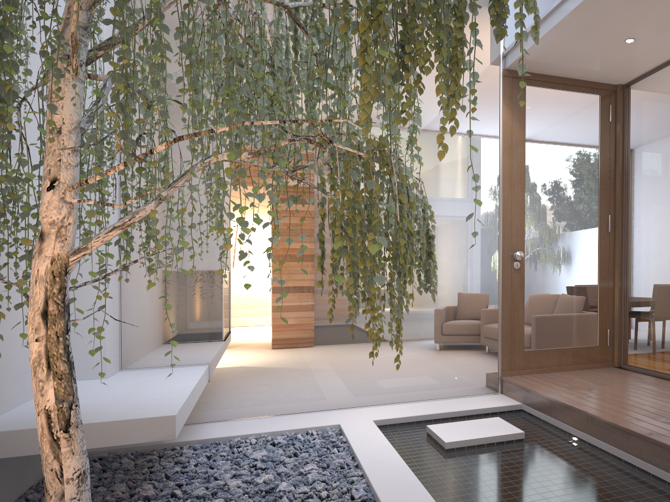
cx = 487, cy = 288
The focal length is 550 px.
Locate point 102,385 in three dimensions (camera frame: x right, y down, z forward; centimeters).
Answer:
(-206, 52, 294)

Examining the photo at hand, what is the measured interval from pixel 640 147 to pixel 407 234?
3440mm

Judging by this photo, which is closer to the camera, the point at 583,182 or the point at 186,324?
the point at 186,324

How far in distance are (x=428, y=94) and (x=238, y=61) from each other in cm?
316

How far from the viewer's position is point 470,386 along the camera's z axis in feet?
14.2

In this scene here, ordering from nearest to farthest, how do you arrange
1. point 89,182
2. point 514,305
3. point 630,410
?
point 89,182, point 630,410, point 514,305

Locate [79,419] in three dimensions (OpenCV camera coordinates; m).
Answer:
(-1.07, 0.35, 1.45)

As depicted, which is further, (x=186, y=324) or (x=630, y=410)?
(x=186, y=324)

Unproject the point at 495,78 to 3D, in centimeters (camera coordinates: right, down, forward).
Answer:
(1, -167, 436)

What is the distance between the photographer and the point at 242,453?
3.09 m

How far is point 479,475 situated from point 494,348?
1.72 meters

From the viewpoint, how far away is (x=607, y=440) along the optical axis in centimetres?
306

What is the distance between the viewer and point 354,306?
1.54 metres

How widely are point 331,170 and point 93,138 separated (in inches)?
42.4

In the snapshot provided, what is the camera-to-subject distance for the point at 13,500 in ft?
7.94

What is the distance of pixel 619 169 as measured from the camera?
15.7ft

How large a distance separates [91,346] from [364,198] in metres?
2.44

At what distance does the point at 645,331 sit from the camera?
4.53 m

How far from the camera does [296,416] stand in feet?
12.4

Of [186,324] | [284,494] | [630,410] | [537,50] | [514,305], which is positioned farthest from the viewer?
[514,305]

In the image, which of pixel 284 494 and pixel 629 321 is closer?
pixel 284 494

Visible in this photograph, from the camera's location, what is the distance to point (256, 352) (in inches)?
147

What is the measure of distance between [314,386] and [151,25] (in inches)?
124
